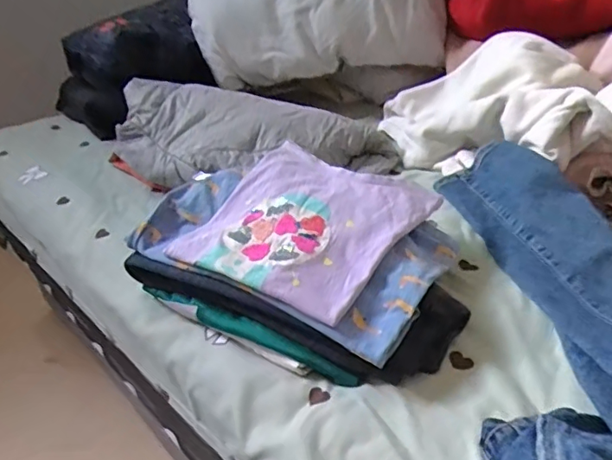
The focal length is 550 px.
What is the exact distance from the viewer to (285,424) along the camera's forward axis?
20.12 inches

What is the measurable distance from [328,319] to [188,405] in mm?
207

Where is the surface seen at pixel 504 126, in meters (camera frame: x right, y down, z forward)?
(0.310, -0.162, 0.854)

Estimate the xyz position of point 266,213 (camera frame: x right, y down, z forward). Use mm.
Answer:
(-47, -20, 647)

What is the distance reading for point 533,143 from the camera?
2.588 ft

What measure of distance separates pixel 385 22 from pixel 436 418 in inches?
36.98

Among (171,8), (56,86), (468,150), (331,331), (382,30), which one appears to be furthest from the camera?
(56,86)

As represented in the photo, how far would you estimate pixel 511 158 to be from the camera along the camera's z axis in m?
0.799

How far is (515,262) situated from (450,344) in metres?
0.172

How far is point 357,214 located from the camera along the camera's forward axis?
64.9cm

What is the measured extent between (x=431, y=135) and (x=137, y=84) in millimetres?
634

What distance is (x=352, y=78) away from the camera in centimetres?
125.2

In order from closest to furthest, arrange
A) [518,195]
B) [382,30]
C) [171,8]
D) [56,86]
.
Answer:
[518,195] → [382,30] → [171,8] → [56,86]

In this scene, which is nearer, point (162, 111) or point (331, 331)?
point (331, 331)

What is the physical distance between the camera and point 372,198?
678 mm

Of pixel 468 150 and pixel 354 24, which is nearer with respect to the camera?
pixel 468 150

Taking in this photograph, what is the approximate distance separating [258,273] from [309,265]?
5.4 cm

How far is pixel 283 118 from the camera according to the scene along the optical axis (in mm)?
974

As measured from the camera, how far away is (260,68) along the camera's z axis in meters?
1.297

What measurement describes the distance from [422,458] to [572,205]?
40.5 cm

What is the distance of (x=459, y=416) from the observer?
489mm

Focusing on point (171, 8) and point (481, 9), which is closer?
point (481, 9)

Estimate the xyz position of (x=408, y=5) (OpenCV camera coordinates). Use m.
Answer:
(0.225, -0.492, 1.197)
